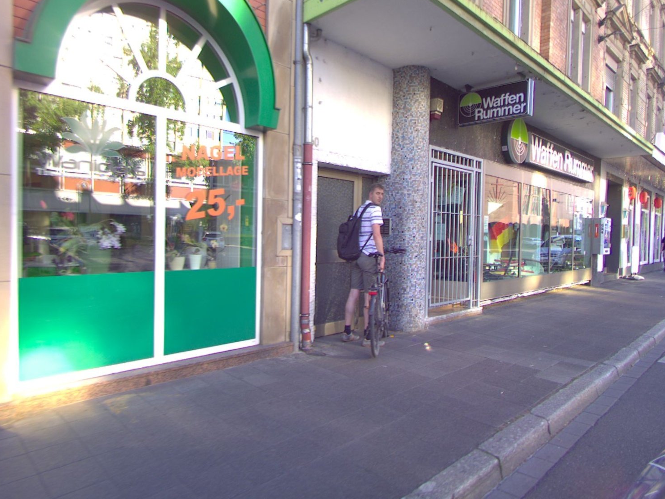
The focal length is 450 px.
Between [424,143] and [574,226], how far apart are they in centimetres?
952

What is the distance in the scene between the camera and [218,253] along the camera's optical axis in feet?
17.3

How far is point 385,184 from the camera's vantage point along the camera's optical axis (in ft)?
21.8

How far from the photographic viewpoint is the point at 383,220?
5.53 metres

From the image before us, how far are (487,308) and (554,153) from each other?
4077 millimetres

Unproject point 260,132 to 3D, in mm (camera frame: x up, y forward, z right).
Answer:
(1236, 4829, -797)

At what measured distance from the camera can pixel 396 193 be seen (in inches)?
257

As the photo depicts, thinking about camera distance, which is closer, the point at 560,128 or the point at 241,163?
the point at 241,163

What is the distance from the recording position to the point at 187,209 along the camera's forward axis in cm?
506

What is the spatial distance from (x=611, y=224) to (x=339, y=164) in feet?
35.7

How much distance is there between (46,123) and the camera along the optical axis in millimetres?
8482

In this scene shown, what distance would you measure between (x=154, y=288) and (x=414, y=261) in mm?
3744

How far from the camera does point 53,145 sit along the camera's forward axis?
8.62m

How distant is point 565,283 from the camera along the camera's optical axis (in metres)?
11.6

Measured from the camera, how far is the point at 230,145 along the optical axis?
4.53 meters

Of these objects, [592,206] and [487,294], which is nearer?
[487,294]

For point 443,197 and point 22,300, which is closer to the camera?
point 22,300

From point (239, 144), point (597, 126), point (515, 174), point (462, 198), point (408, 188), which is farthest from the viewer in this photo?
point (597, 126)

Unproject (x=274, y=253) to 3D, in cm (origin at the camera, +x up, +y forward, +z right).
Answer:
(-4, 492, -65)

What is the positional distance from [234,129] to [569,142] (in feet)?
32.1

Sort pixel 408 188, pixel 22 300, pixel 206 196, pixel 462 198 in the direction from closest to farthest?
1. pixel 22 300
2. pixel 206 196
3. pixel 408 188
4. pixel 462 198

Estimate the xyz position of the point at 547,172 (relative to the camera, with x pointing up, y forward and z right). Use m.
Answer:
(1.67, 10.38, 4.84)

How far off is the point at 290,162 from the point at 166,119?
1.48m
